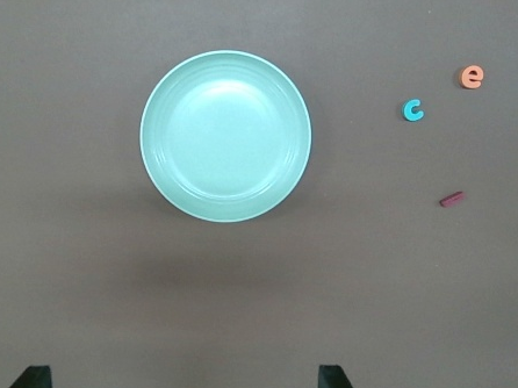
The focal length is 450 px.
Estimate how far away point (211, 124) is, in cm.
53.5
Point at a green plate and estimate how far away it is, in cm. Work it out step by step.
Pixel: (225, 136)
Opposite edges: (225, 50), (225, 222)
Span in the image = 222 − 50 = 172 px
Actual span ≈ 19.8 cm
Depth = focal length × actual span / span in the image = 450 × 19.8 / 172 = 51.8 cm
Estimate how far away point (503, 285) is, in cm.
59.1
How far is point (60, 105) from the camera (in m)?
0.535
